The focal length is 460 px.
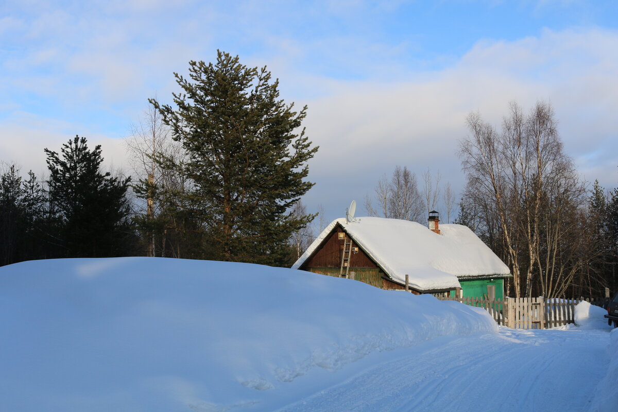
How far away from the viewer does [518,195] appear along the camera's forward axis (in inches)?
1097

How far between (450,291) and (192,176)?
13.1m

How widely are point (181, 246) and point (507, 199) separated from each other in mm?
20511

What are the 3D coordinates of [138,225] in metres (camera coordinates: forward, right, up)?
(21.19, -7.88, -0.89)

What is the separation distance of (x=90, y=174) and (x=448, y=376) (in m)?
25.4

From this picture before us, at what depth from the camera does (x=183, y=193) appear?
2052 centimetres

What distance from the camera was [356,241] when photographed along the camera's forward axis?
23156mm

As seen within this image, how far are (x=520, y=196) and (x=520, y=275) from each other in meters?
11.9

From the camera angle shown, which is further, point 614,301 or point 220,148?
point 220,148

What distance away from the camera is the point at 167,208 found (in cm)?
2080

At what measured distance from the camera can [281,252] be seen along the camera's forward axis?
2148cm

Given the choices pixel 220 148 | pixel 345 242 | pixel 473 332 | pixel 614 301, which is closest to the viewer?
pixel 473 332

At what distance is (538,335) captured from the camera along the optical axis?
12.2m

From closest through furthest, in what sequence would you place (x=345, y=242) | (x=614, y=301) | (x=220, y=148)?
(x=614, y=301) < (x=220, y=148) < (x=345, y=242)

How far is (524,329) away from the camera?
46.8 ft

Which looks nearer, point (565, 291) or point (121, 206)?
point (121, 206)

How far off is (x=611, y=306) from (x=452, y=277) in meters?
6.94

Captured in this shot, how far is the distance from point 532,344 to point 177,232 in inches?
622

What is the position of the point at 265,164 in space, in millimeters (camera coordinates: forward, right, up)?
(20547, -1931, 1885)

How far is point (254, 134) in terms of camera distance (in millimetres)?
21297

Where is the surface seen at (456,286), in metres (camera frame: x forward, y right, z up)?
(21.86, 7.02, -3.85)

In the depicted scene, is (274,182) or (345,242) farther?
(345,242)

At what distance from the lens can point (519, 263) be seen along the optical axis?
38.0 m
